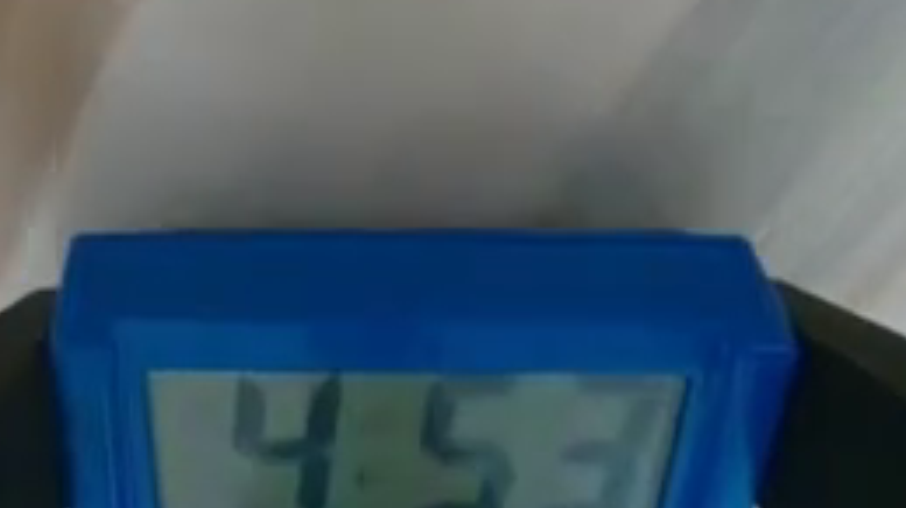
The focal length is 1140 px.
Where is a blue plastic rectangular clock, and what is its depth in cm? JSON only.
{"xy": [407, 418], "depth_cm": 9.5}
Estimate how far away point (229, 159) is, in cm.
10.8
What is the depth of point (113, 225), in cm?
11.1
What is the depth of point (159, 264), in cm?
9.5
